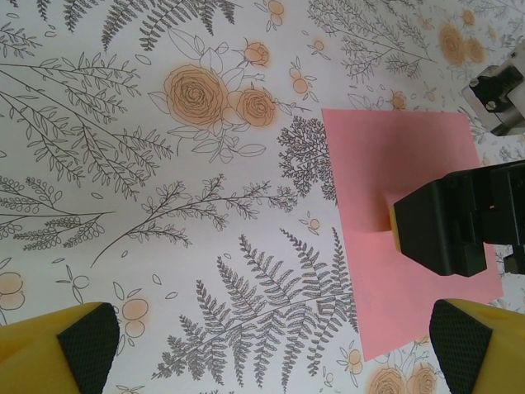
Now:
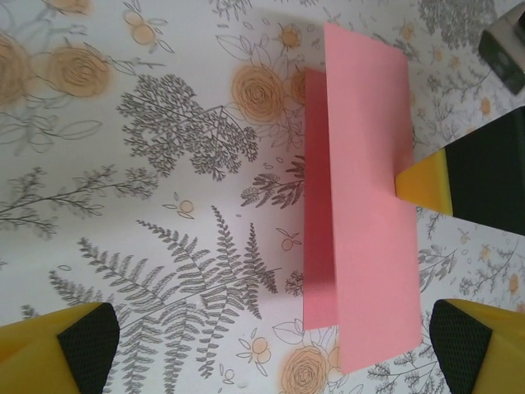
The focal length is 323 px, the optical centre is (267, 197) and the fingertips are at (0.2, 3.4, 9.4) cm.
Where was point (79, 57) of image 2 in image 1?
[258, 97]
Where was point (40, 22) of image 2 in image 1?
[238, 69]
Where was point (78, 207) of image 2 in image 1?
[243, 210]
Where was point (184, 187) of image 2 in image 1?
[315, 207]
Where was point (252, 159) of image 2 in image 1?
[363, 193]
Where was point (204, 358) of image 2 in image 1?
[312, 357]
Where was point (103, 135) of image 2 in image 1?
[266, 156]
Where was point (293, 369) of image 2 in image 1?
[378, 387]
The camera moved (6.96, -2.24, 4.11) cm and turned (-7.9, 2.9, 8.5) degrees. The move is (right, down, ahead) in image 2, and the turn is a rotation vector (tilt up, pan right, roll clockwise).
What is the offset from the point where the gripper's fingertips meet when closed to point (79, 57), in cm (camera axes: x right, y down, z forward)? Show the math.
In image 1: (258, 97)
Lens distortion: small
With the camera's turn undone = (258, 97) rotated by (7.9, -2.9, -8.5) degrees = (222, 49)
Shift in x = 222 − 79 = 143 px
Pixels from centre = 222 − 267 = -45 px
Depth = (focal length × move right − pixels from centre × move ahead) / shift = (323 × 6.96 − (-45) × 4.11) / 143 = (2248.08 − (-184.95)) / 143 = 2433.03 / 143 = 17.0 cm
Right of the camera ≈ -10.0 cm
Down from the camera ≈ -7.5 cm
Offset = (right, down, depth) − fingertips = (-10.0, -7.5, 17.0) − (0.2, 3.4, 9.4) = (-10.2, -10.9, 7.6) cm
If I closed now, would that point be between the fingertips? no
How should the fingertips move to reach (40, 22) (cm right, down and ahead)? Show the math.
In image 1: (238, 69)
Lens distortion: small
With the camera's turn undone = (238, 69) rotated by (7.9, -2.9, -8.5) degrees = (195, 21)
Shift in x = 195 − 40 = 155 px
Pixels from centre = 195 − 267 = -72 px
Depth = (focal length × move right − pixels from centre × move ahead) / shift = (323 × 6.96 − (-72) × 4.11) / 155 = (2248.08 − (-295.92)) / 155 = 2544 / 155 = 16.4 cm
Right of the camera ≈ -11.7 cm
Down from the camera ≈ -8.9 cm
Offset = (right, down, depth) − fingertips = (-11.7, -8.9, 16.4) − (0.2, 3.4, 9.4) = (-11.9, -12.3, 7.0) cm
If I closed now, would that point be between the fingertips? no
